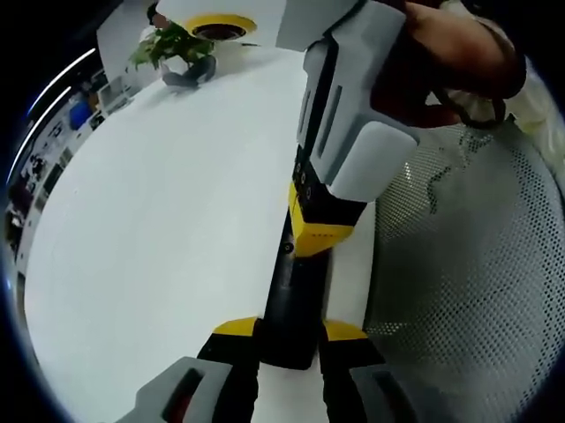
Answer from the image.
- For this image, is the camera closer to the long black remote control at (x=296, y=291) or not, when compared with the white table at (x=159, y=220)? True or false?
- true
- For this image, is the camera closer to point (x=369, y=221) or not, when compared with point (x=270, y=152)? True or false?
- true
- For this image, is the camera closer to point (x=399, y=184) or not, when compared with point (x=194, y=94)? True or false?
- true
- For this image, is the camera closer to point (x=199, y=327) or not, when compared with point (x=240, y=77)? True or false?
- true
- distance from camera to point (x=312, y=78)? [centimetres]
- 7.2cm.
